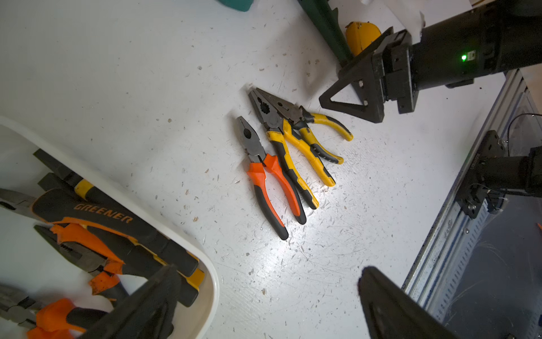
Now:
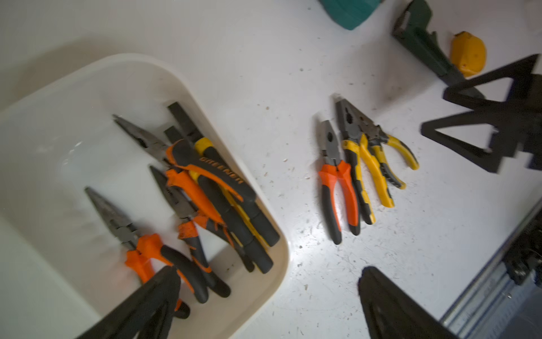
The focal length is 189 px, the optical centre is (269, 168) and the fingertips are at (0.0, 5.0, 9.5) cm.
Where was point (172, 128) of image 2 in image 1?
[47, 176]
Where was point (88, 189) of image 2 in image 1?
out of view
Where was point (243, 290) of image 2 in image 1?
[183, 325]
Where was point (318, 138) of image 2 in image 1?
[238, 137]
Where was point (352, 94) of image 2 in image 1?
[266, 80]
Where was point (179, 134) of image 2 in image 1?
[53, 183]
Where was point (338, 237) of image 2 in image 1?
[283, 233]
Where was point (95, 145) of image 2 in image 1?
out of view
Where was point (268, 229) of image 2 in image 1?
[183, 258]
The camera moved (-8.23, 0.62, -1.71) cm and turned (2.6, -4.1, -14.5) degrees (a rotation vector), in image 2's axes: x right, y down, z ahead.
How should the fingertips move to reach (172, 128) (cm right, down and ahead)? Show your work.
In image 1: (47, 176)
Lens distortion: small
Corrected for the turn = (47, 176) rotated by (-2.6, 4.1, 14.5) degrees = (81, 134)
Shift in x = 81 - 172 = -91 px
Pixels from centre = 81 - 269 = -188 px
Depth = (focal length * move right - pixels from centre * move ahead) / shift = (189 * (-8.23) - (-188) * (-1.71)) / (-91) = (-1555.47 - 321.48) / (-91) = -1876.95 / (-91) = 20.6 cm
Right of the camera ≈ -10.6 cm
Down from the camera ≈ -4.1 cm
Offset = (right, down, depth) - fingertips = (-10.6, -4.1, 20.6) - (0.0, 5.0, 9.5) = (-10.6, -9.1, 11.1) cm
Between the fingers? no
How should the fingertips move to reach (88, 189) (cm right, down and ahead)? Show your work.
In image 1: out of view, so can't triangulate
Depth ≈ 19.3 cm
Right of the camera ≈ -18.6 cm
Down from the camera ≈ 2.0 cm
Offset = (right, down, depth) - fingertips = (-18.6, 2.0, 19.3) - (0.0, 5.0, 9.5) = (-18.6, -3.0, 9.8) cm
Between the fingers? no
